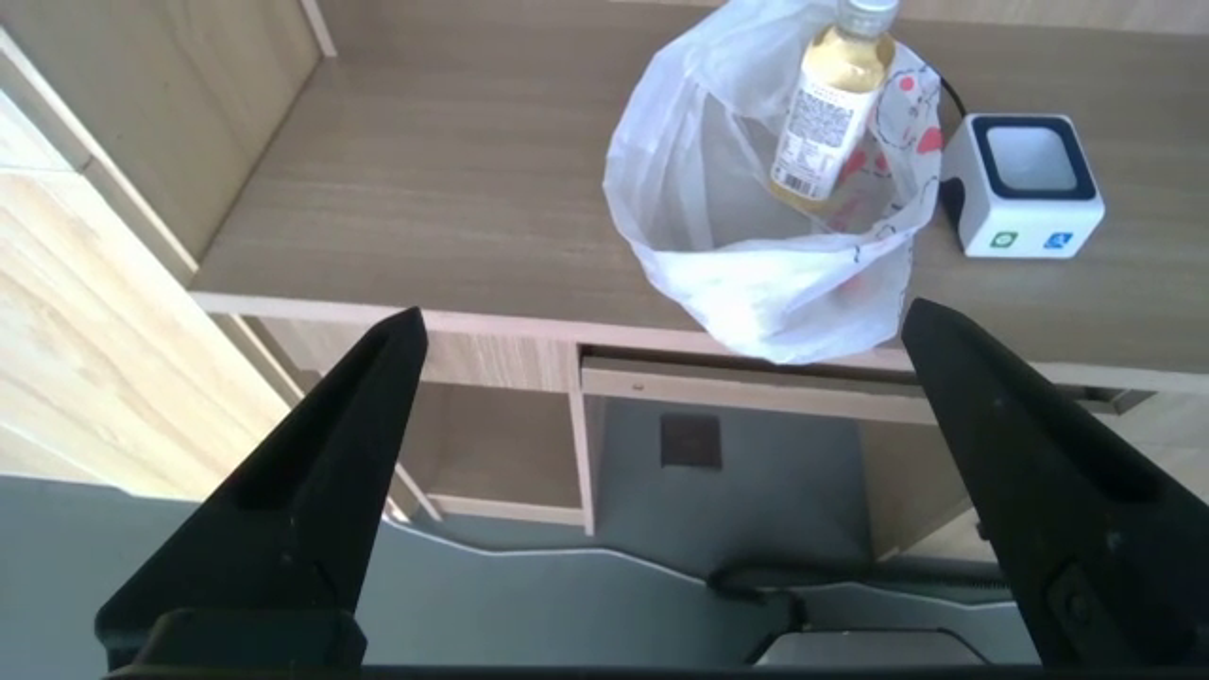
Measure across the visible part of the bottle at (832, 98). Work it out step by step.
Physical size: about 5.5 cm
Endpoints: (800, 85), (868, 113)
Size in the image = sqrt((868 - 800)^2 + (113 - 85)^2) = 74 px
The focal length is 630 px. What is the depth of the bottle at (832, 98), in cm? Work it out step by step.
Distance = focal length * physical size / size in the image = 630 * 5.5 / 74 = 46.8 cm
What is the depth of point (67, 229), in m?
0.47
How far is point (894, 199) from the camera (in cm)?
52.1
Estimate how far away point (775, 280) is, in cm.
42.3
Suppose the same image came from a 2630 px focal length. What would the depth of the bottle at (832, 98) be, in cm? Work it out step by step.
Distance = focal length * physical size / size in the image = 2630 * 5.5 / 74 = 195.5 cm
